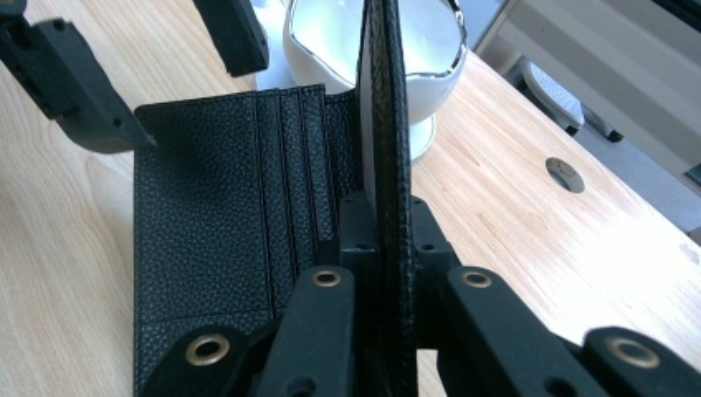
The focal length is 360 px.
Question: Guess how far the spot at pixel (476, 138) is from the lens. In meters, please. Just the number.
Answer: 0.372

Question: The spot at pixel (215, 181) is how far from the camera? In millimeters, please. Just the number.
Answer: 148

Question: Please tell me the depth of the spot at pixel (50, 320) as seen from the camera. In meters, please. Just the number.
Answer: 0.164

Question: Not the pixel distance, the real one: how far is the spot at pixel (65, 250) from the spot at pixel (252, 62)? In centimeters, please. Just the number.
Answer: 13.5

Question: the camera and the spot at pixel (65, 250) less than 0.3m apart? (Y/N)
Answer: Y

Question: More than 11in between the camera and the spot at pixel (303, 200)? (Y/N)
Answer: N

